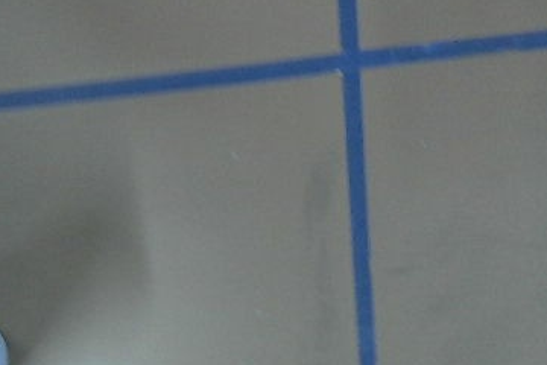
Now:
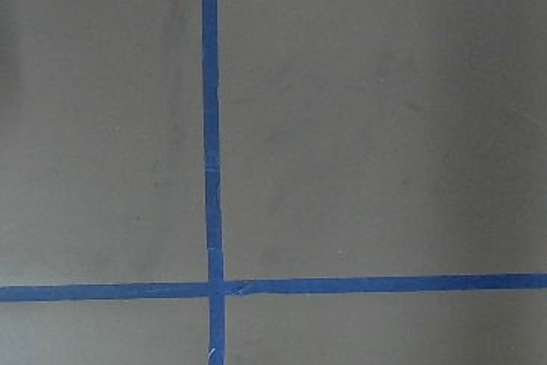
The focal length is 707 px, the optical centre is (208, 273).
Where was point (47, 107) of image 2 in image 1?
[179, 295]
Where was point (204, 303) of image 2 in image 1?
out of view
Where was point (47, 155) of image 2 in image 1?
[183, 347]
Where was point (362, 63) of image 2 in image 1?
[533, 216]
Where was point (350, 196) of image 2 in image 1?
[524, 364]
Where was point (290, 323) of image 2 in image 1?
out of view
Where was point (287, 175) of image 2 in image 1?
[452, 346]
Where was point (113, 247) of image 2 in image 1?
out of view
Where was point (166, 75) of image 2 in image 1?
[309, 249]
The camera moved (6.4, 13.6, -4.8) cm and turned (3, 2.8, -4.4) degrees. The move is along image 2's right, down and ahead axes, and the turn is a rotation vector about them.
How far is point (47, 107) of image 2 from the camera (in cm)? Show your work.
Match in image 1: (179, 295)
Lens distortion: small
With the camera's turn undone = (179, 295) rotated by (-3, -2.8, 4.4) degrees = (141, 329)
Shift in y = 329 - 107 = 222 px
Pixels from centre = 329 - 273 = 56 px
Depth = (focal length * move down - pixels from centre * move ahead) / shift = (707 * 13.6 - 56 * (-4.8)) / 222 = (9615.2 - (-268.8)) / 222 = 9884 / 222 = 44.5 cm
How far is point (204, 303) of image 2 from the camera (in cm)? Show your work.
Match in image 1: out of view, so can't triangulate
Depth by eye ≈ 46.4 cm
